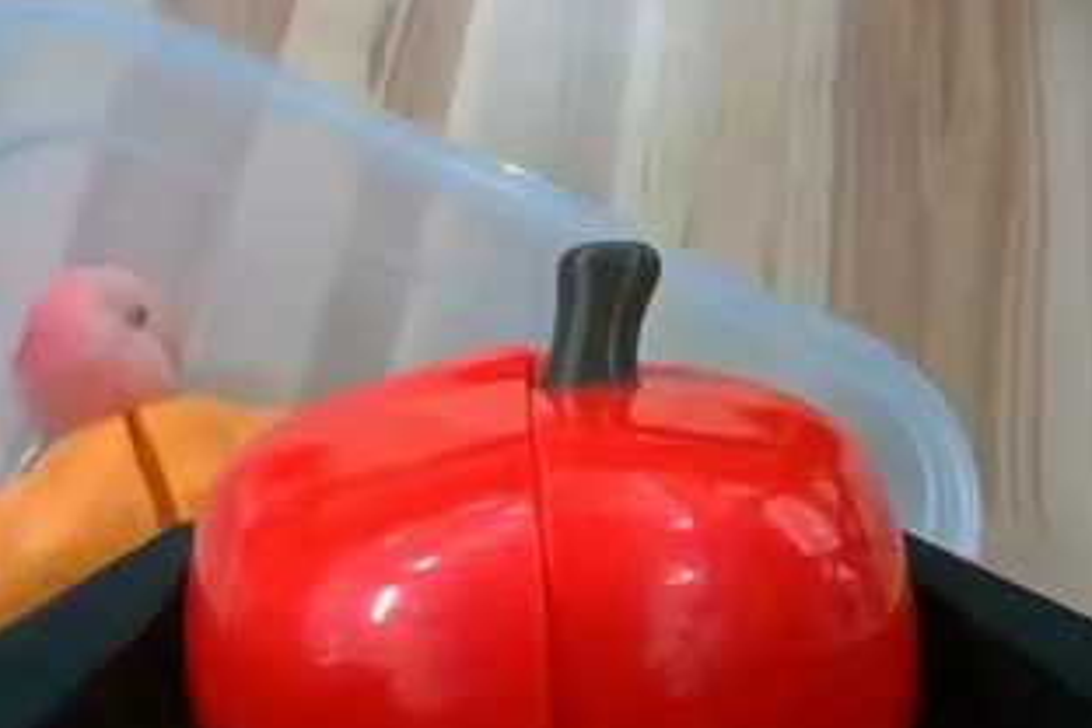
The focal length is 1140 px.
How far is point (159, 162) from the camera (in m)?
0.26
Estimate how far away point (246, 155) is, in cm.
26.1
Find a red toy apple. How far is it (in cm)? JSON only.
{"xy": [554, 621], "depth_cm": 7.1}
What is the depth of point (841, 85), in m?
0.31
